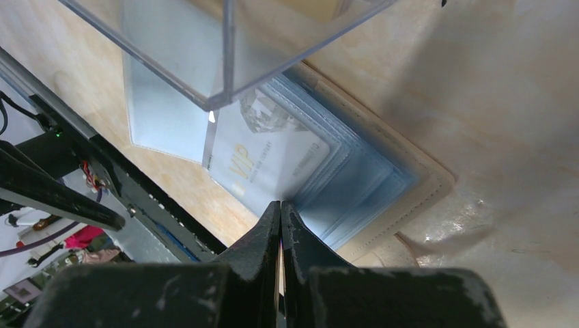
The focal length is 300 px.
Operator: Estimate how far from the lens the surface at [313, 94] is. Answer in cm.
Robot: Approximately 10.8 cm.
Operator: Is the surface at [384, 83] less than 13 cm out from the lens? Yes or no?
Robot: Yes.
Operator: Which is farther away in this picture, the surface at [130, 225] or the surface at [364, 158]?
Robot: The surface at [130, 225].
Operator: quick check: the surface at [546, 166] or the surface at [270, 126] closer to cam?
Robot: The surface at [546, 166].
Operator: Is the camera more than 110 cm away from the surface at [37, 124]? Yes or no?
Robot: No.
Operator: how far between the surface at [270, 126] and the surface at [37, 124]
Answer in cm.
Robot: Approximately 50.4 cm.
